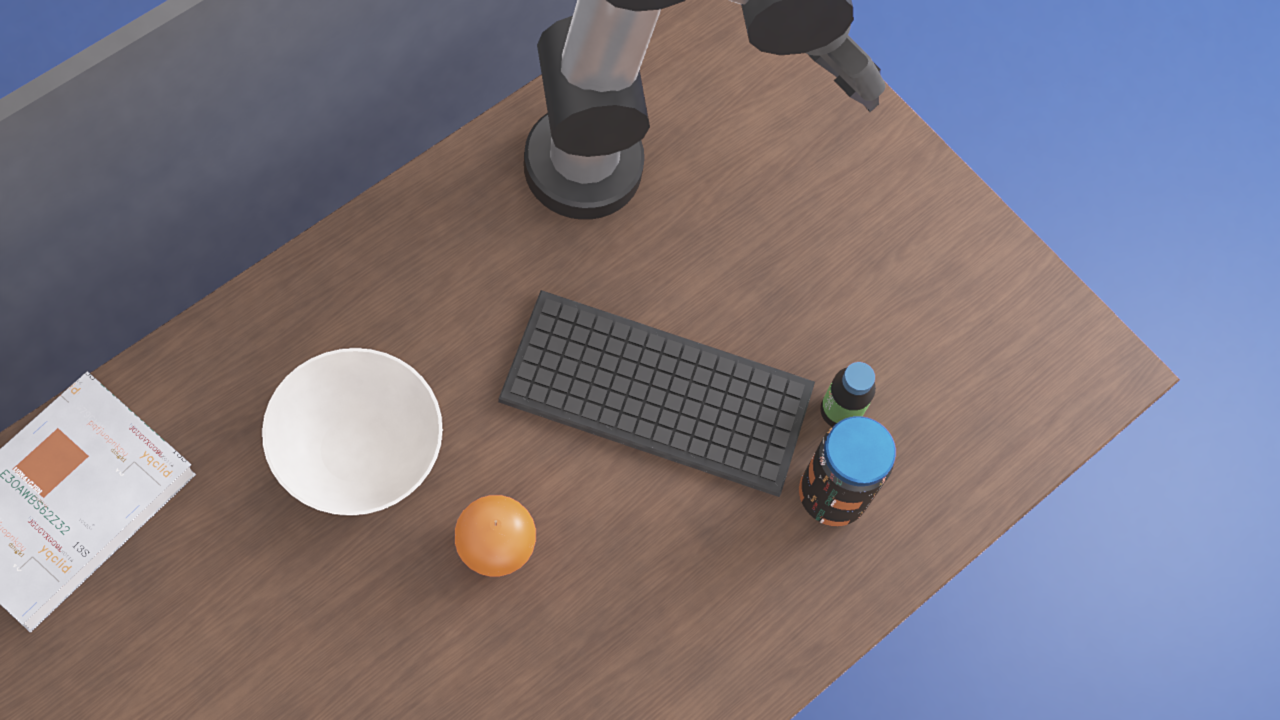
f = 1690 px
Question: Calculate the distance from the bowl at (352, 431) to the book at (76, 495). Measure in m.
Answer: About 0.27 m.

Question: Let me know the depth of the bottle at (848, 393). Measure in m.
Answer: About 1.68 m.

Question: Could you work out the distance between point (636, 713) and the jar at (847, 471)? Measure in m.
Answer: About 0.31 m.

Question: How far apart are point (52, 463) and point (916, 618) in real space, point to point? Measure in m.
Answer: About 1.40 m.

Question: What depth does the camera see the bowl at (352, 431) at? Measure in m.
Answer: About 1.69 m.

